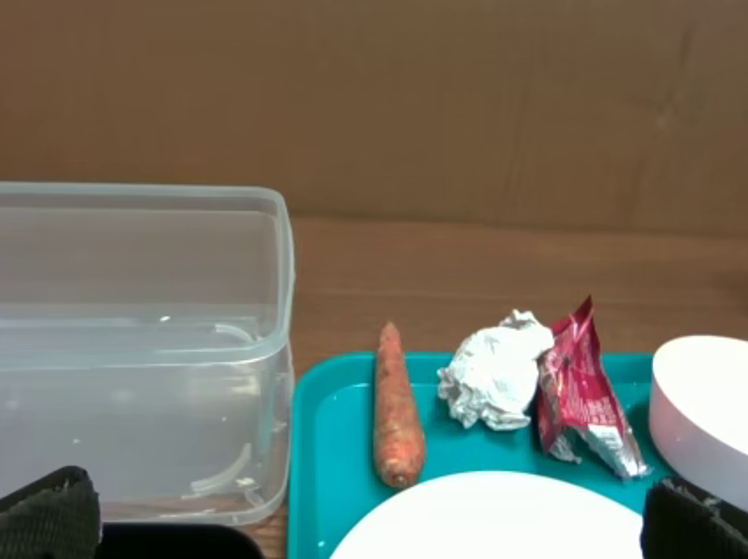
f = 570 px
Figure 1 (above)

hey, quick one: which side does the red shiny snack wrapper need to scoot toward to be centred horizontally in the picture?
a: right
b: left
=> b
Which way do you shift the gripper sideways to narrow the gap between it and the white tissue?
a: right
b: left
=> a
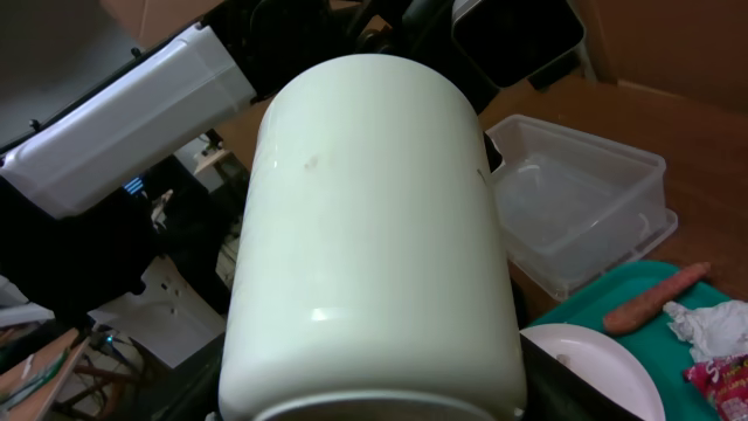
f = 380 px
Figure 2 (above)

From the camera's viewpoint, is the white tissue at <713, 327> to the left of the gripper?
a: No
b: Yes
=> a
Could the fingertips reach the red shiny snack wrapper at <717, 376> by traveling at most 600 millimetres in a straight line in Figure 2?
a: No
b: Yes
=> b
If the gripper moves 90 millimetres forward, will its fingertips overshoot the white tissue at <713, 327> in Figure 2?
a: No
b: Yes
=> a
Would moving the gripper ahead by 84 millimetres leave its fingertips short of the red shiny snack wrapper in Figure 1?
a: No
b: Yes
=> b
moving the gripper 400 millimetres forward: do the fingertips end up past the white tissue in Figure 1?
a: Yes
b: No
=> a
